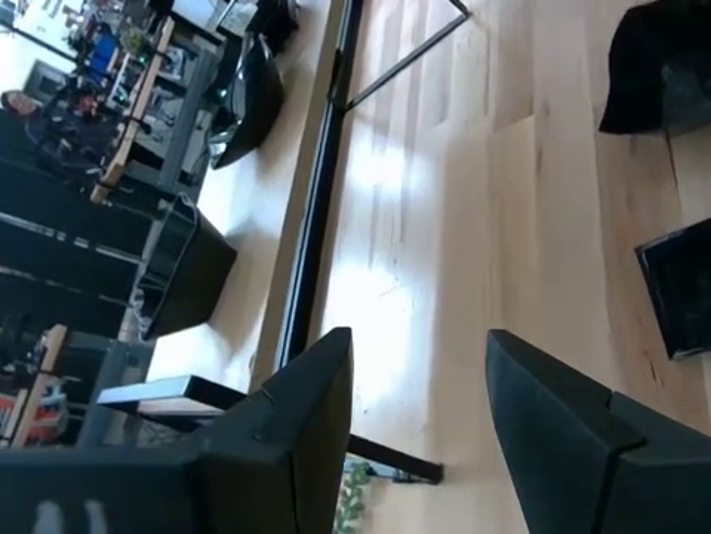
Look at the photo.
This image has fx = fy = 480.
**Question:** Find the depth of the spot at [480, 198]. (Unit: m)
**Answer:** 0.378 metres

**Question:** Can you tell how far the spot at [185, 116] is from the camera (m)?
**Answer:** 3.381 metres

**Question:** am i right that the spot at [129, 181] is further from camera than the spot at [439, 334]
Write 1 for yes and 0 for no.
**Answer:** 1

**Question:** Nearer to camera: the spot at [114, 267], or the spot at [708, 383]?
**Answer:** the spot at [708, 383]

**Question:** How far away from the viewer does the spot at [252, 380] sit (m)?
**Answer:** 0.255 metres

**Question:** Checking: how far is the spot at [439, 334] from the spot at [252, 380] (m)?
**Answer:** 0.161 metres

